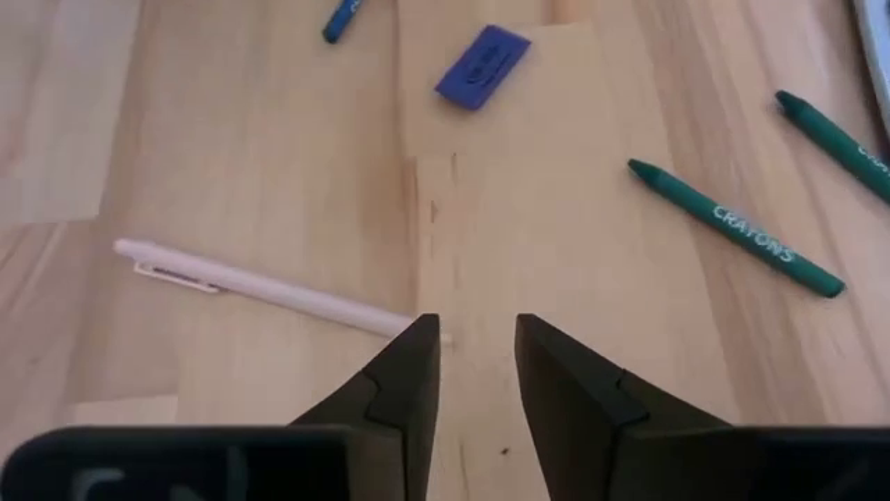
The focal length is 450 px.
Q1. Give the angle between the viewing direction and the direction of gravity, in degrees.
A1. 20 degrees.

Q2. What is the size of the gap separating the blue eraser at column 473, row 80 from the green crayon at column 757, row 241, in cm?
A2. 6.6 centimetres.

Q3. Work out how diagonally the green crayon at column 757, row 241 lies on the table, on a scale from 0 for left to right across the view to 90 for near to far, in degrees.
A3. 40 degrees.

